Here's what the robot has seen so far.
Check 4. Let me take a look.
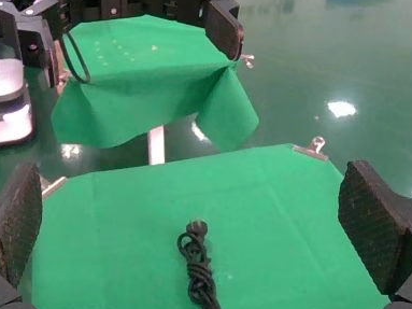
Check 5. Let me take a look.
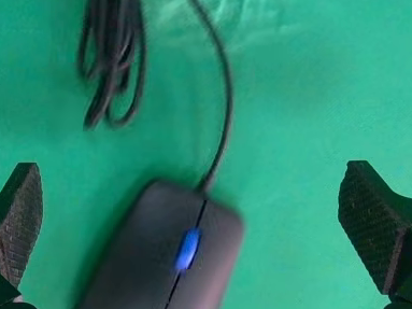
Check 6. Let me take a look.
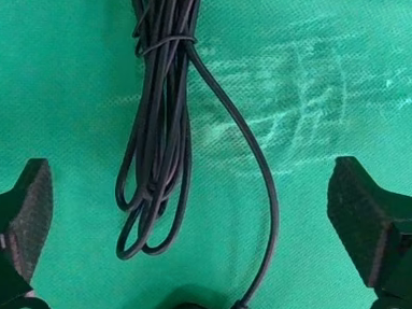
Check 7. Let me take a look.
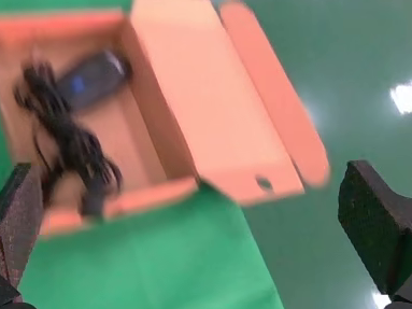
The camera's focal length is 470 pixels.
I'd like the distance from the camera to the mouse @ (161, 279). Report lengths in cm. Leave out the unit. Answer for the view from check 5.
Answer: 19.5
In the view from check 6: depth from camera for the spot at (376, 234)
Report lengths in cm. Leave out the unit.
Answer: 12.6
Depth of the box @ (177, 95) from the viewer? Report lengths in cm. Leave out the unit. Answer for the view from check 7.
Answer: 55.6
